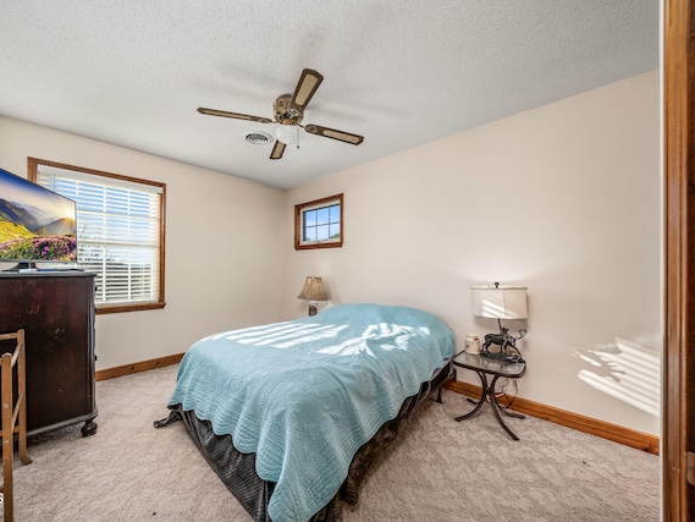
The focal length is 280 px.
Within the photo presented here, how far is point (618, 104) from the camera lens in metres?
2.22

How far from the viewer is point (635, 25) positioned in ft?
5.64

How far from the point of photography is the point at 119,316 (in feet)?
9.65

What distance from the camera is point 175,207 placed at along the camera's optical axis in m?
3.41

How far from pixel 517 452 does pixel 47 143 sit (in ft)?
15.5

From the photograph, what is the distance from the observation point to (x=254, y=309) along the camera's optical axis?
4294mm

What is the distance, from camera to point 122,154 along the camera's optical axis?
3004mm

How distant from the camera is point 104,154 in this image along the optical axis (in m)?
2.88

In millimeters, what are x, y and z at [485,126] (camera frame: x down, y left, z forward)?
(-1278, -1293, 2788)

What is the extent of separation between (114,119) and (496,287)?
3.66m

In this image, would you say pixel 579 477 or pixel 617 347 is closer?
pixel 579 477

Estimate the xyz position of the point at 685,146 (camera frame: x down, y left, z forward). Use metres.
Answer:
(-0.17, -0.50, 0.46)

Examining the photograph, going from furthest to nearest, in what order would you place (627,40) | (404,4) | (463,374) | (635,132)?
(463,374), (635,132), (627,40), (404,4)

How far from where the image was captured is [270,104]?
7.50 ft

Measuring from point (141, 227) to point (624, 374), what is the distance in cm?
470

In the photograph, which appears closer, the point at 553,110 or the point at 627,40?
the point at 627,40

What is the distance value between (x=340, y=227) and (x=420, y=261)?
4.12 feet

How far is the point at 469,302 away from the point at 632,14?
7.01 feet

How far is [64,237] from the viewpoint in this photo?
2105 mm

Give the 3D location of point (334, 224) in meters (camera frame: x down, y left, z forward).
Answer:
(-0.53, 0.22, 4.07)

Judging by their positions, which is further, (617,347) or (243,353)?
(617,347)

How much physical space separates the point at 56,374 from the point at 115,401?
0.80 meters

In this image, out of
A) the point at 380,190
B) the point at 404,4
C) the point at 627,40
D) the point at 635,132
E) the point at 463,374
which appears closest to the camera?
the point at 404,4
